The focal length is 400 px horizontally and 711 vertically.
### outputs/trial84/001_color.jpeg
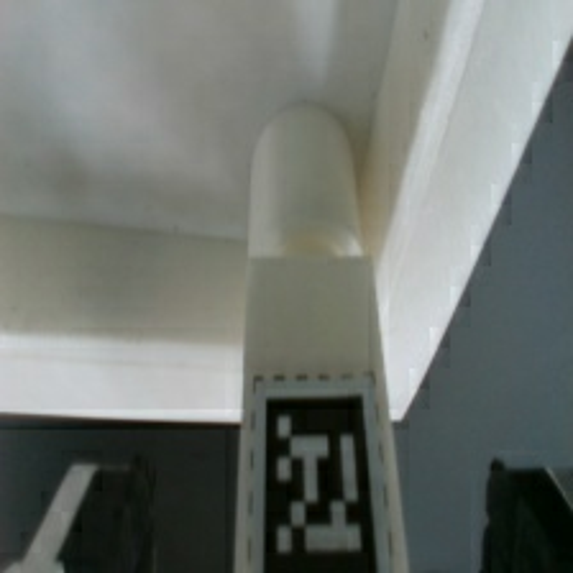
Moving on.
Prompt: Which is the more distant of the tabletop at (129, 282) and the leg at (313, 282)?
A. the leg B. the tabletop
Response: B

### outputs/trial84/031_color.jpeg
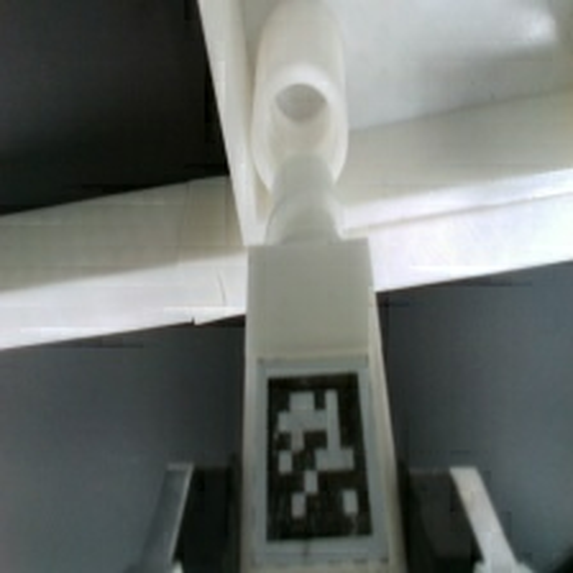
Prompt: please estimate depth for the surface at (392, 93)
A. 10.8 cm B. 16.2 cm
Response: B

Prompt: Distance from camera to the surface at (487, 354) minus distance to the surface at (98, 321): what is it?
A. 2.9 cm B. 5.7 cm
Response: B

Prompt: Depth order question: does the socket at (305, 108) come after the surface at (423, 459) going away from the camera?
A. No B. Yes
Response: A

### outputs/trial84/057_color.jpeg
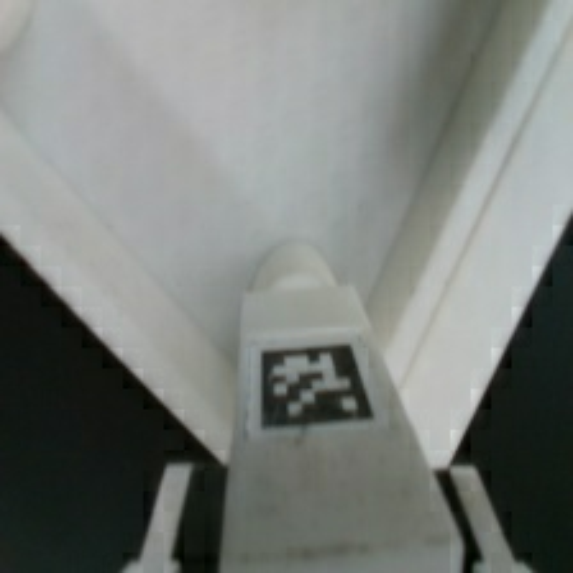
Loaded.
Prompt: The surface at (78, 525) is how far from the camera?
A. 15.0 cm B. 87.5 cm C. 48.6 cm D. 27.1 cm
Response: A

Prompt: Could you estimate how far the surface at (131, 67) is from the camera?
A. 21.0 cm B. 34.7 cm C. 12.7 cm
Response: C

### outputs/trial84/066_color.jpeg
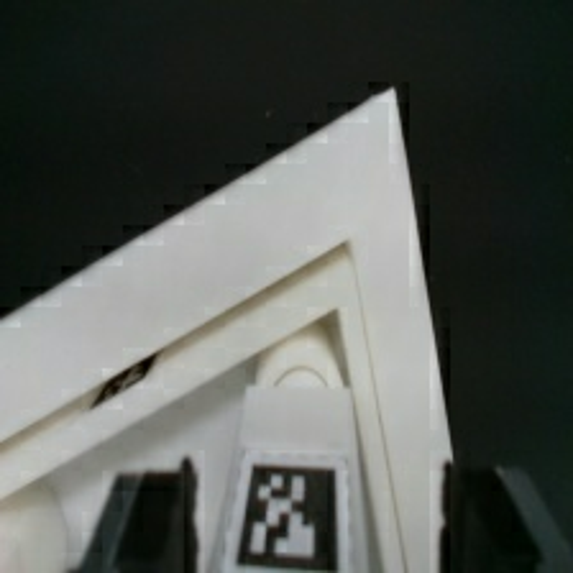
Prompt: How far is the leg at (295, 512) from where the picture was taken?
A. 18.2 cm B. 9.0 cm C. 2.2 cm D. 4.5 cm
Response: B

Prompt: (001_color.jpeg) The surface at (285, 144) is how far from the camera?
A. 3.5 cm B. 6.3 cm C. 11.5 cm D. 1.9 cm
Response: C

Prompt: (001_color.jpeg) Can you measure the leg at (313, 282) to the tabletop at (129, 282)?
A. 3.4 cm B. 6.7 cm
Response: B

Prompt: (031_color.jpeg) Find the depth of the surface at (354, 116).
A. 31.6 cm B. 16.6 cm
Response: B

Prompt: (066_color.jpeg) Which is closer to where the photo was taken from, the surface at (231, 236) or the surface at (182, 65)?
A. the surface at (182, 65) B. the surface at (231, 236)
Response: B

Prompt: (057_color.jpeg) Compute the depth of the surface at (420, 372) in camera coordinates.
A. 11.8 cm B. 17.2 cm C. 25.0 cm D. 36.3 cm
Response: A

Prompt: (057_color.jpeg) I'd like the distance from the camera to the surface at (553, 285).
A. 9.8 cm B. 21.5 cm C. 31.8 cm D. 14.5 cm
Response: D

